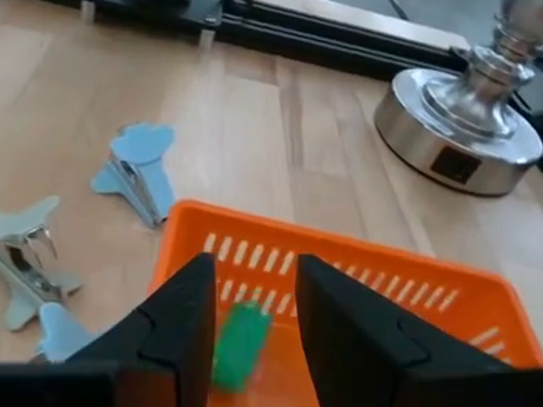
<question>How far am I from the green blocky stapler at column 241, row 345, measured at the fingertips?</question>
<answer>Around 3.6 inches, I'd say.</answer>
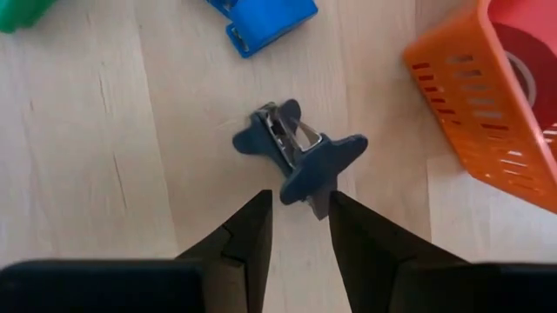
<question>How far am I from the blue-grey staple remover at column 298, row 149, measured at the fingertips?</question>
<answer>Around 0.9 inches, I'd say.</answer>
